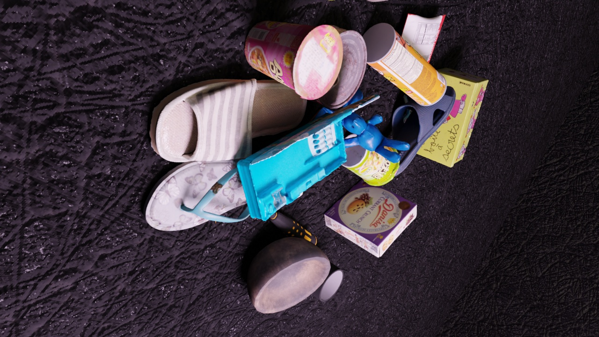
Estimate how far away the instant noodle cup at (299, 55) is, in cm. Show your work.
Edges: (245, 56), (342, 56)
True span across the line of sight ≈ 13.3 cm
Span in pixels = 342 − 245 = 97 px
Focal length ≈ 430 px
Depth = focal length × true span ÷ span in pixels = 430 × 13.3 ÷ 97 = 59.0 cm
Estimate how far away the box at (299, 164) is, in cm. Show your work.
Edges: (238, 173), (379, 95)
True span across the line of sight ≈ 24.4 cm
Span in pixels = √((379 − 238)² + (173 − 95)²) = 161 px
Depth = focal length × true span ÷ span in pixels = 430 × 24.4 ÷ 161 = 65.2 cm
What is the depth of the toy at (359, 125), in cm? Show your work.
Edges: (316, 115), (409, 147)
True span across the line of sight ≈ 18.2 cm
Span in pixels = √((409 − 316)² + (147 − 115)²) = 98 px
Depth = focal length × true span ÷ span in pixels = 430 × 18.2 ÷ 98 = 79.9 cm
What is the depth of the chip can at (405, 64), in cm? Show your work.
Edges: (366, 30), (438, 101)
True span across the line of sight ≈ 19.4 cm
Span in pixels = √((438 − 366)² + (101 − 30)²) = 101 px
Depth = focal length × true span ÷ span in pixels = 430 × 19.4 ÷ 101 = 82.6 cm
